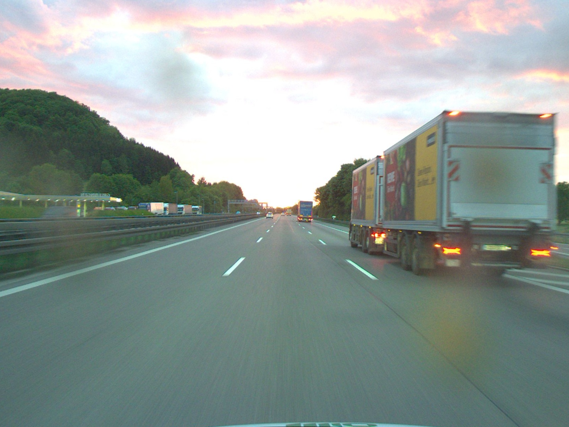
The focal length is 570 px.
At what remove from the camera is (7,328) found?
7882mm

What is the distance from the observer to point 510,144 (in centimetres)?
1178

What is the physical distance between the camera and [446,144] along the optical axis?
41.4 ft

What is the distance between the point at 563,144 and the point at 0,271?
13.2 metres

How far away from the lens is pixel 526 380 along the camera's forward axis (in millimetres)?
5473

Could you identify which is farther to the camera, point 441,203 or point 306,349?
point 441,203

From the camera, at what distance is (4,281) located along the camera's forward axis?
12.8 m

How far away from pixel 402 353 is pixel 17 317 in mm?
5702

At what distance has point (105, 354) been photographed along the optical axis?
6.53 meters

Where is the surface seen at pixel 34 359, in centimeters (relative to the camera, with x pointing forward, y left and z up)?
(626, 268, -149)

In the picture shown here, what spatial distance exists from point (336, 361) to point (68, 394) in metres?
2.69

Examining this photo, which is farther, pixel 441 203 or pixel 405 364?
pixel 441 203

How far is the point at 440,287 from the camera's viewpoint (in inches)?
517

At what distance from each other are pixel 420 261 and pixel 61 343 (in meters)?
10.5

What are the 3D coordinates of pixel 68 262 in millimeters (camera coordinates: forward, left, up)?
(17680, 6580, -1431)

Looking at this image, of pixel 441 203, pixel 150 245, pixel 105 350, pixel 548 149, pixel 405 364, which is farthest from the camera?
pixel 150 245

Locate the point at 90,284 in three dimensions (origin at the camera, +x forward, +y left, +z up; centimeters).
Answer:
(1276, 425, -149)

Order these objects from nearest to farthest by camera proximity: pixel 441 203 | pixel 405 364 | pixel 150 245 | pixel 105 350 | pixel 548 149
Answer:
1. pixel 405 364
2. pixel 105 350
3. pixel 548 149
4. pixel 441 203
5. pixel 150 245

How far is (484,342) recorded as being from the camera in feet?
23.5

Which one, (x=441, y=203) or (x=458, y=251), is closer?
(x=458, y=251)

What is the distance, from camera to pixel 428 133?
46.6ft

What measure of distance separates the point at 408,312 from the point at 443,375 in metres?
3.80

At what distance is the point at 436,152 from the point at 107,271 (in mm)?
9087
